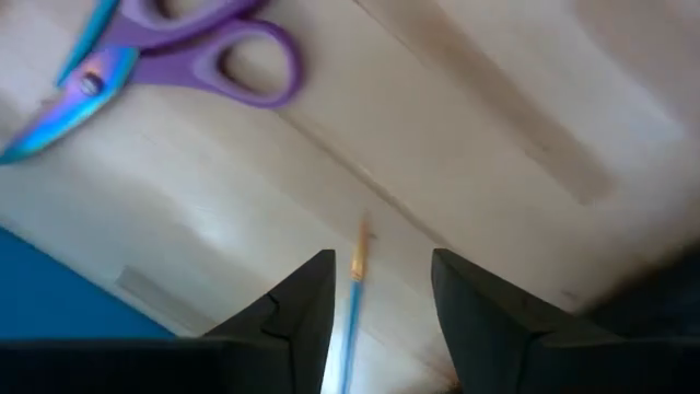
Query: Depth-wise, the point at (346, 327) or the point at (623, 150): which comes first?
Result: point at (623, 150)
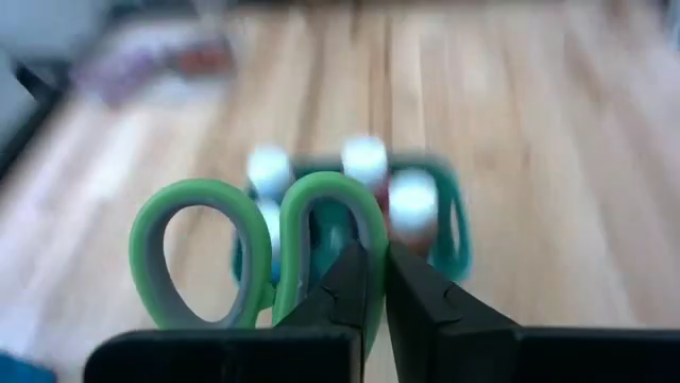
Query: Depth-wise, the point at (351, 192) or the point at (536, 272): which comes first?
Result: point at (351, 192)
